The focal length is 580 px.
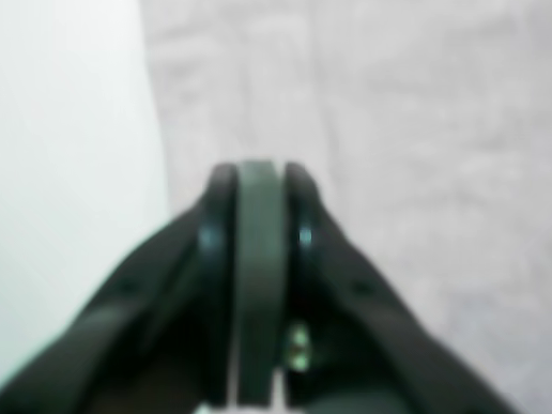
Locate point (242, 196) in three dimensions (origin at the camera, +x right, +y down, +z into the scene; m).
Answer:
(-0.006, -0.002, 0.102)

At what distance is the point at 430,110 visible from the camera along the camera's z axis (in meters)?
0.166

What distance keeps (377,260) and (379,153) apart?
1.22 inches

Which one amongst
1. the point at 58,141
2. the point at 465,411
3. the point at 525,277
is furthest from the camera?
the point at 58,141

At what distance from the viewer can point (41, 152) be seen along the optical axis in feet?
0.711

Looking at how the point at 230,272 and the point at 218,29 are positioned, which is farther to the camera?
the point at 218,29

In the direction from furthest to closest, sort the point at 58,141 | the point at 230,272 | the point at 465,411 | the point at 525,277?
the point at 58,141, the point at 525,277, the point at 230,272, the point at 465,411

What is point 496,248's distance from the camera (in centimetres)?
15.8

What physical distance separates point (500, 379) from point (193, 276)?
0.103 meters

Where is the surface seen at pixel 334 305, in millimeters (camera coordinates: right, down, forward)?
(9, 15, 87)

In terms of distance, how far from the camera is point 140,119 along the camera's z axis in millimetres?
199

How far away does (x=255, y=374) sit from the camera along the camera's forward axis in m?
0.101

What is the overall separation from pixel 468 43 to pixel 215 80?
7.7cm

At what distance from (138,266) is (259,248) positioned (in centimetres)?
2.0

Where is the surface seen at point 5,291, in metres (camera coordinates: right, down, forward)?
(-0.107, 0.034, 0.224)

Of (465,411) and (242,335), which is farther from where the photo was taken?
(242,335)

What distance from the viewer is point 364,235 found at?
6.75 inches

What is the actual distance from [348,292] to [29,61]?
0.595ft

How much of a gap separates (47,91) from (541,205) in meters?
0.171

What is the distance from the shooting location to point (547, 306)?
15.3 centimetres

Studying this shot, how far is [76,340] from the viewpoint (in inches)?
2.90

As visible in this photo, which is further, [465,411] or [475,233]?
[475,233]

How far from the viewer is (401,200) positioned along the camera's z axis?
0.551ft
